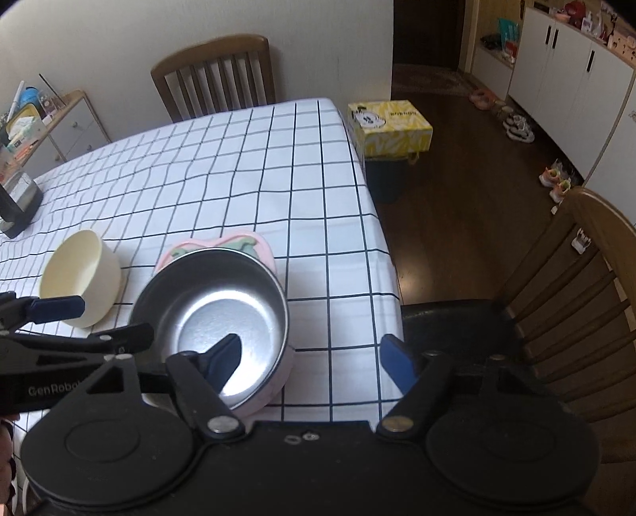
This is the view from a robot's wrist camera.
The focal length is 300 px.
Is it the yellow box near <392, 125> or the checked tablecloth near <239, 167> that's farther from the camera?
Farther: the yellow box
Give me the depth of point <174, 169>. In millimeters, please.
Close to 387 millimeters.
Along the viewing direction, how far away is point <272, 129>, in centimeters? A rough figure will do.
Estimated at 41 centimeters.
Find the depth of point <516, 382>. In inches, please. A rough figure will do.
Approximately 3 inches.
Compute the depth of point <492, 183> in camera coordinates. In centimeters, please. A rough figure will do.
129 centimeters.
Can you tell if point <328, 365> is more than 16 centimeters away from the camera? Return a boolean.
true
